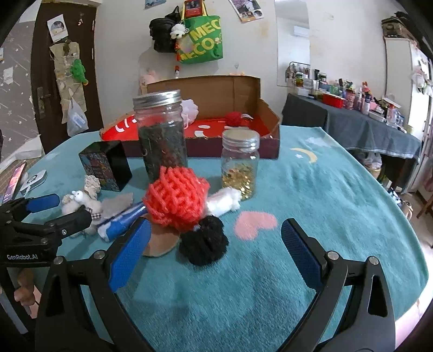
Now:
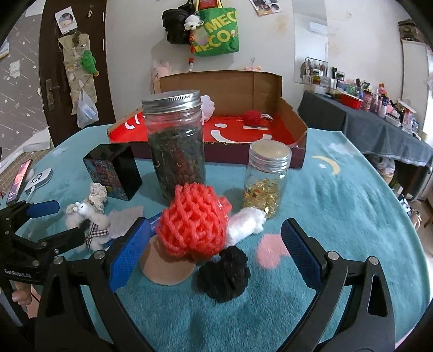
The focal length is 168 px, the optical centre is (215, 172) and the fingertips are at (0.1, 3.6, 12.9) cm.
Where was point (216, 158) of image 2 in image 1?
[198, 153]
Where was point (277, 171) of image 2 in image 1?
[248, 151]
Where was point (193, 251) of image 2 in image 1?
[175, 217]
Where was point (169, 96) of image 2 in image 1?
[155, 94]
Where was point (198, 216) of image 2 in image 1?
[179, 186]
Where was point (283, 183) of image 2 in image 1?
[255, 165]
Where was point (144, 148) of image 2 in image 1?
[135, 147]
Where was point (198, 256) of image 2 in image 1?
[180, 226]
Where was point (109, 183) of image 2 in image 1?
[103, 175]
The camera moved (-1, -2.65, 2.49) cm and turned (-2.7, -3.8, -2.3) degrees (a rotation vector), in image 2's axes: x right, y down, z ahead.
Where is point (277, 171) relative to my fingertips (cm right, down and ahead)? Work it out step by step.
In image 1: (248, 151)
Lens distortion: small
Corrected for the turn = (248, 151) rotated by (2.7, 3.8, 2.3) degrees = (261, 144)
Shift in y = 144 - 171 = -27 px
Pixels from centre = 144 - 172 = -28 px
Depth = (focal length · move down - pixels from centre · move ahead) / shift = (168 · (-2.65) - (-28) · 2.49) / (-27) = (-445.2 - (-69.72)) / (-27) = -375.48 / (-27) = 13.9 cm
Right of the camera ≈ 5.5 cm
Down from the camera ≈ -0.1 cm
Offset = (right, down, depth) - fingertips = (5.5, -0.1, 13.9) - (0.1, 3.6, 12.9) = (5.4, -3.7, 1.0) cm
Between the fingers? no
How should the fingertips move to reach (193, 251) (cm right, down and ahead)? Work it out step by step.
In image 1: (175, 217)
Lens distortion: too large to triangulate
Depth ≈ 11.2 cm
Right of the camera ≈ -1.5 cm
Down from the camera ≈ 5.7 cm
Offset = (right, down, depth) - fingertips = (-1.5, 5.7, 11.2) - (0.1, 3.6, 12.9) = (-1.6, 2.1, -1.7) cm
Between the fingers? maybe
